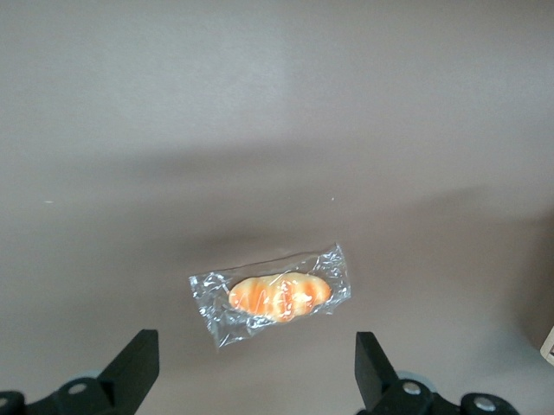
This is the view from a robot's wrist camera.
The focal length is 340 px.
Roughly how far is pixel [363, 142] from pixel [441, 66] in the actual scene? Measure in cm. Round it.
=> Straight line: 14 centimeters.
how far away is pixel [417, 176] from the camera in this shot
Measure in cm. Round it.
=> Somewhere near 46 centimeters.
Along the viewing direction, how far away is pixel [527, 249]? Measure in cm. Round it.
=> 54 centimeters from the camera.
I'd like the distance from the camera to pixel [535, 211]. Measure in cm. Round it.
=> Close to 52 centimeters.
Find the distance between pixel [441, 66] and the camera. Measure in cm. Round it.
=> 43 centimeters, roughly.
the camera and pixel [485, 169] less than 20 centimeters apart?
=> No
